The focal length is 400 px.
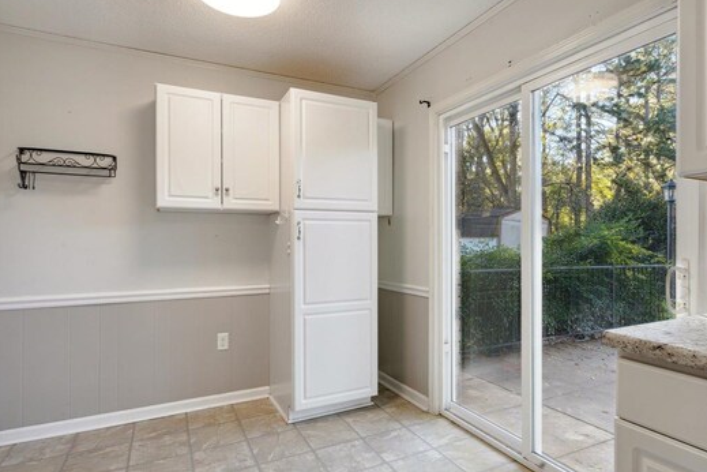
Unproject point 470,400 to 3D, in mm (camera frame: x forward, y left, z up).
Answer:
(2564, -768, -1068)

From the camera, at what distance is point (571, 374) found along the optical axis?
192cm

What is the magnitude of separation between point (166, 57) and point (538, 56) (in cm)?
239

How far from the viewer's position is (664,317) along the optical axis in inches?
58.3

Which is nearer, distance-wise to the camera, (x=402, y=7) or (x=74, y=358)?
(x=402, y=7)

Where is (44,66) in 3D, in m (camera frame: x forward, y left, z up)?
(2.60, 1.88, 1.03)

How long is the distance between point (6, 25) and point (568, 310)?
11.5 feet

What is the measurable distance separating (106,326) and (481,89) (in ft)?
8.97

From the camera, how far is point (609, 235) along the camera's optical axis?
171 centimetres

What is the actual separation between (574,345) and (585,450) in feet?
1.71

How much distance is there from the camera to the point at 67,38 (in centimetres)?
263

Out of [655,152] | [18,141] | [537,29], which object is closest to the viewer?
[655,152]

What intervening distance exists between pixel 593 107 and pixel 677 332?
1.15 metres

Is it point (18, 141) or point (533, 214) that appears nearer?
point (533, 214)

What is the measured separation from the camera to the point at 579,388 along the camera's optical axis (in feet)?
6.24

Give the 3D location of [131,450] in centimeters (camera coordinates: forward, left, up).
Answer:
(231, 122, -119)

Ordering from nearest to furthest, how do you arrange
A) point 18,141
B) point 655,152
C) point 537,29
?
point 655,152
point 537,29
point 18,141

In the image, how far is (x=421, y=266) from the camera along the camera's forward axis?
2.80m

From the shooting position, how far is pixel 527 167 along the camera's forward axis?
79.5 inches

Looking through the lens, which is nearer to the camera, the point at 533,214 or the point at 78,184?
the point at 533,214

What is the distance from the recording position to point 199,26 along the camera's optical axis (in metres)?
2.46

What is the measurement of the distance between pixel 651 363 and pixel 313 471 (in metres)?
1.67

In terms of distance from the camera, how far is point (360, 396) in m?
2.72
